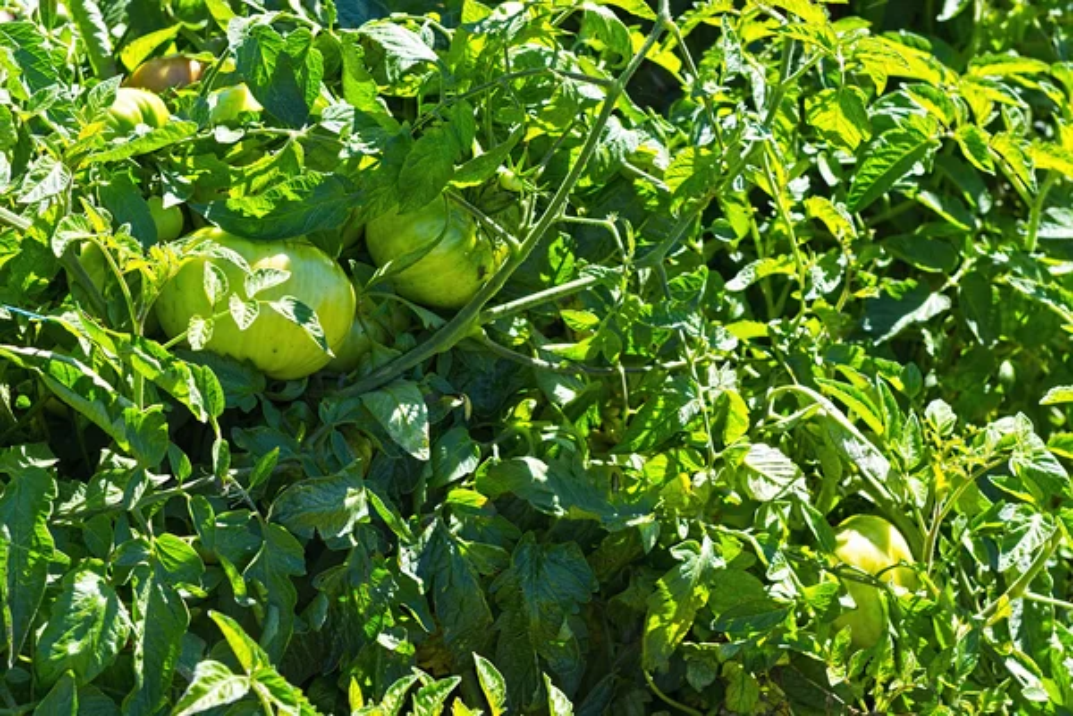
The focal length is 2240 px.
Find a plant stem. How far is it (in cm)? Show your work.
Position in the image: (517, 256)
Edges: (360, 392), (664, 2)
Apparent span = √((664 - 360)² + (392 - 2)²) = 494 px
Physical span ≈ 23.8 cm
Depth = focal length × physical span / apparent span = 2240 × 23.8 / 494 = 107.9 cm
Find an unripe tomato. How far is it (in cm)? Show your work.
Position in the image: (269, 324)
Edges: (165, 285), (353, 319)
Apparent span = √((353 - 165)² + (319 - 285)²) = 191 px
Physical span ≈ 8.8 cm
Depth = focal length × physical span / apparent span = 2240 × 8.8 / 191 = 103.2 cm
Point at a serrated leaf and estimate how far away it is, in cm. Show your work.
Position in the image: (678, 600)
Edges: (646, 668), (707, 537)
Apparent span = √((707 - 646)² + (668 - 537)²) = 145 px
Physical span ≈ 6.9 cm
Depth = focal length × physical span / apparent span = 2240 × 6.9 / 145 = 106.6 cm
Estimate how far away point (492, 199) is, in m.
1.118
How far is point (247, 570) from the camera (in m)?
0.961
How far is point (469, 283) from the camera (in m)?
1.105
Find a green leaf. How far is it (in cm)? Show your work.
Position in the image: (540, 614)
Edges: (528, 704), (549, 545)
Apparent span = √((549 - 528)² + (704 - 545)²) = 160 px
Physical span ≈ 7.7 cm
Depth = focal length × physical span / apparent span = 2240 × 7.7 / 160 = 107.8 cm
